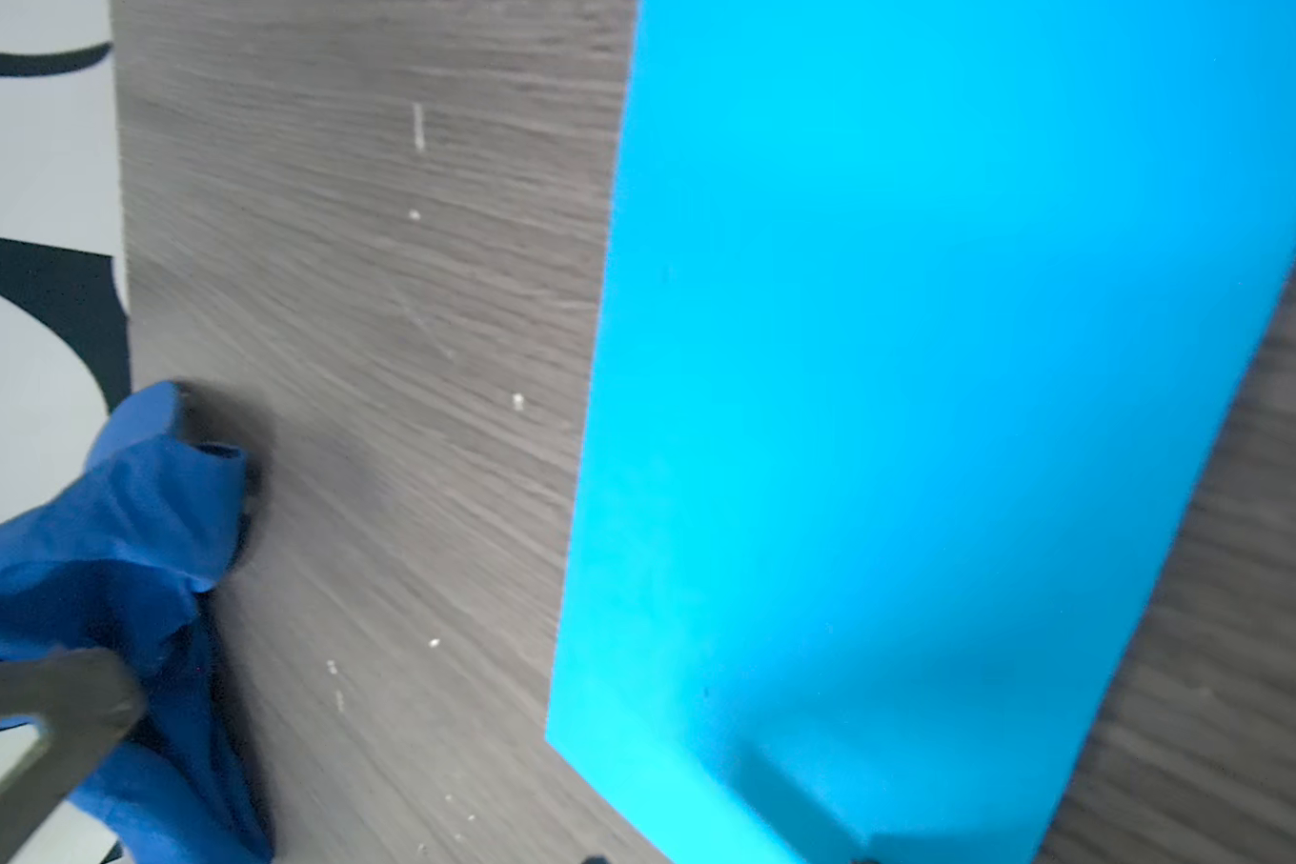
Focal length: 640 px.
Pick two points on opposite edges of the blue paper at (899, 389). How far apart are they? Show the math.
Real size ~ 9.5 cm
Opposite edges: (607, 266), (1182, 509)
Size in pixels = sqrt((1182 - 607)**2 + (509 - 266)**2) = 624 px
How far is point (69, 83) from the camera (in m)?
0.309
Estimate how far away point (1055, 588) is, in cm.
8.0
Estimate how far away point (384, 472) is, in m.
0.176
